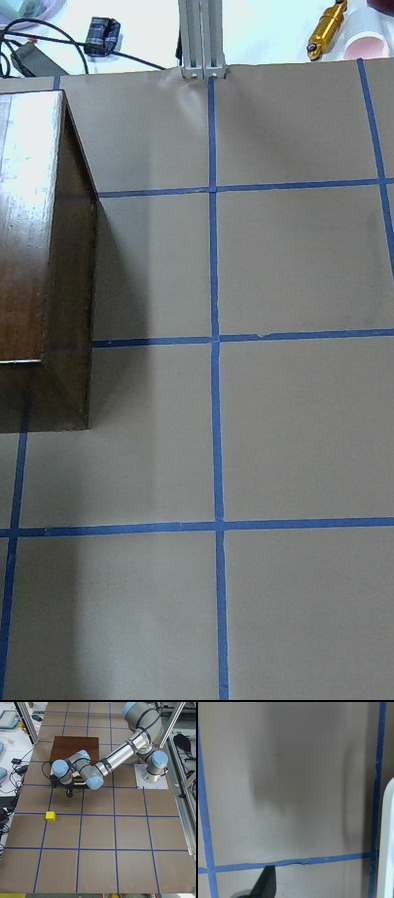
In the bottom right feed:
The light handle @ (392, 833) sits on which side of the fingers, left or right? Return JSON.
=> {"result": "right"}
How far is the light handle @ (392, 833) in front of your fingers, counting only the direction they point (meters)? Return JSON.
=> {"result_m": 0.011}
